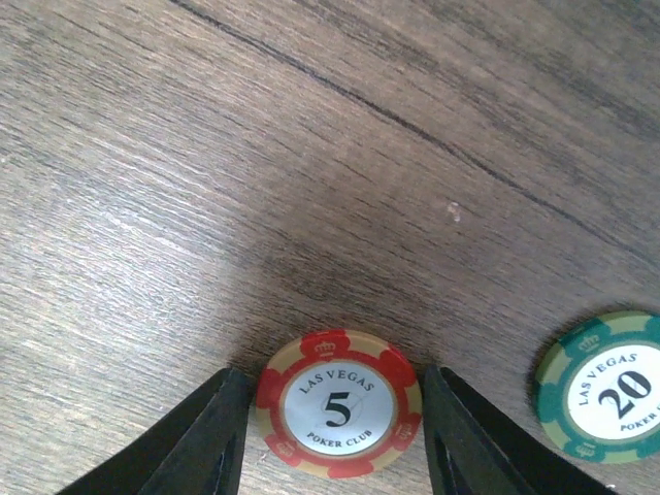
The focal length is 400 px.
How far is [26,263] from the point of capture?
89mm

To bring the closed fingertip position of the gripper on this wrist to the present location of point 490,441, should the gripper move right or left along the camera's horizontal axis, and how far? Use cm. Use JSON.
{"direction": "right", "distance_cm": 2.2}

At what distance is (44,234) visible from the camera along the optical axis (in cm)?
8.7

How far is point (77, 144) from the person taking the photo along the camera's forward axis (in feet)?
0.268

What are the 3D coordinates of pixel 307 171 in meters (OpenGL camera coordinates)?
(-0.004, 0.016, -0.083)

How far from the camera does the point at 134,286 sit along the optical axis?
0.295 feet

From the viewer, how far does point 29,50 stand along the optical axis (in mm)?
77

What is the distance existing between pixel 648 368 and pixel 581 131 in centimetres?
5.7

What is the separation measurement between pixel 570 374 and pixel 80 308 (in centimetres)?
11.4

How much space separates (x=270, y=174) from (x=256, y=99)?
0.049 ft

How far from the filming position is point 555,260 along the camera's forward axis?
8.8 cm

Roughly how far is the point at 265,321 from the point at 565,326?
2.74 inches

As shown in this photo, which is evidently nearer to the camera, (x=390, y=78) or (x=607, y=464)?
(x=390, y=78)

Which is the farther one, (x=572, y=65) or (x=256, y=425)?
(x=256, y=425)

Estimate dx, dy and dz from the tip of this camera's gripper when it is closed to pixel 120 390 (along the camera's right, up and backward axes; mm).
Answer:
(-52, 0, -2)

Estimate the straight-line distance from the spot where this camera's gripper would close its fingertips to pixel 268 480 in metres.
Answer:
0.033

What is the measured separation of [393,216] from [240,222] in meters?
0.033

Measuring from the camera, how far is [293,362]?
90 mm

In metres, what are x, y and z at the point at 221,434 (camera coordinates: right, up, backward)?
(-0.021, -0.036, -0.078)

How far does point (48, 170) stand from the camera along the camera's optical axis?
0.273ft

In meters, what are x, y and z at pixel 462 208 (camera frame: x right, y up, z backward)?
(0.029, 0.008, -0.085)

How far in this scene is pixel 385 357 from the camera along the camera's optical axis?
0.090m

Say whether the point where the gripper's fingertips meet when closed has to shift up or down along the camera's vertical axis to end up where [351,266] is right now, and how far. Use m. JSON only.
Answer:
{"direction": "up", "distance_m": 0.030}
